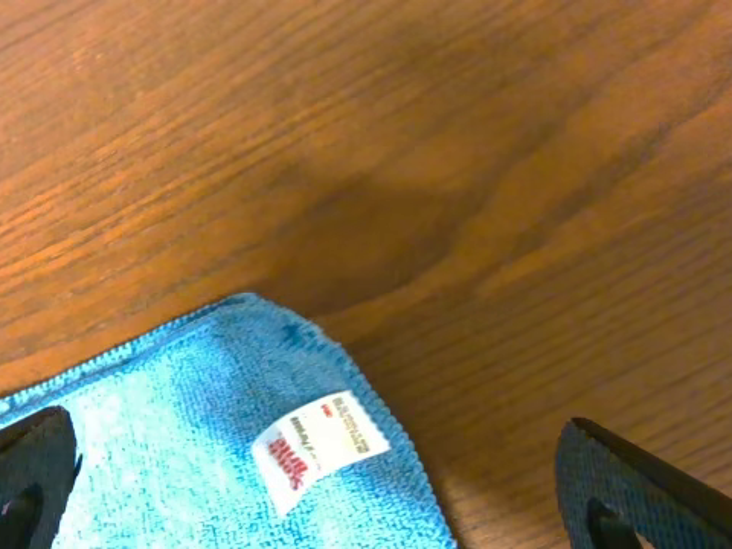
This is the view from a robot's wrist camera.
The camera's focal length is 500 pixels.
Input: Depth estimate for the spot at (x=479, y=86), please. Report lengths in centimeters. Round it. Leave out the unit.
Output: 17
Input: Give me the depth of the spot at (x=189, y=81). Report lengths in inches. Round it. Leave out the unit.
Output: 7
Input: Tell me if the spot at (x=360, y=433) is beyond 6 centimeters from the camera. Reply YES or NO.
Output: YES
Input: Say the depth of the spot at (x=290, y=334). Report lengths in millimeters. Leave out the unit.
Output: 143
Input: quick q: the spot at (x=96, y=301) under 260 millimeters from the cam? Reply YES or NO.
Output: YES
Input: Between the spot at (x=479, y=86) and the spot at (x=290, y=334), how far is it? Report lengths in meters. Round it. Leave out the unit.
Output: 0.10
